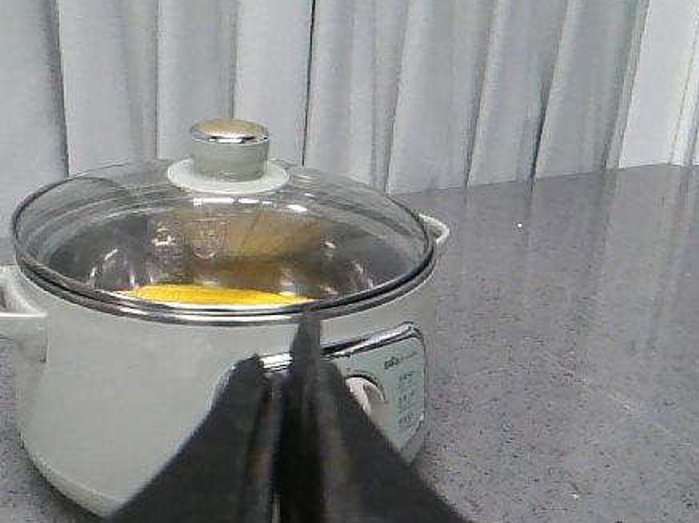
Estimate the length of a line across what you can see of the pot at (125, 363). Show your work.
Real span ≈ 21.6 cm
Edge pixels: (17, 343), (432, 267)
Span in the image = sqrt((432 - 17)^2 + (343 - 267)^2) = 422 px
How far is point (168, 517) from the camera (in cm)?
7.2
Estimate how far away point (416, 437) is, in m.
0.424
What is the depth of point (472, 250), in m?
0.855
